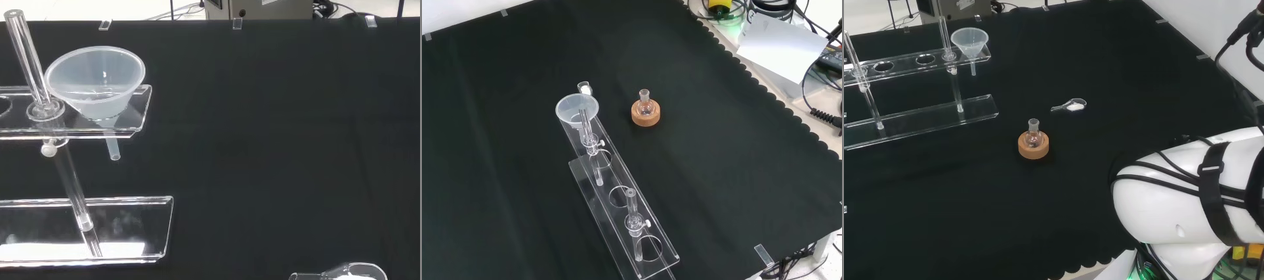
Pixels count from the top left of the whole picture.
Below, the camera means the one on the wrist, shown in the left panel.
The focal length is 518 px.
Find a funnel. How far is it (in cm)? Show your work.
Position in the image: (95, 85)
Endpoints: (61, 56), (130, 97)
Span in the image = √((130 − 61)² + (97 − 56)²) = 80 px
Real span ≈ 7.7 cm
Depth = focal length × real span / span in the image = 518 × 7.7 / 80 = 49.9 cm
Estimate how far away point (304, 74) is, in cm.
90.5
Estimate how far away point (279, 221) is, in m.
0.649
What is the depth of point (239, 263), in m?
0.601
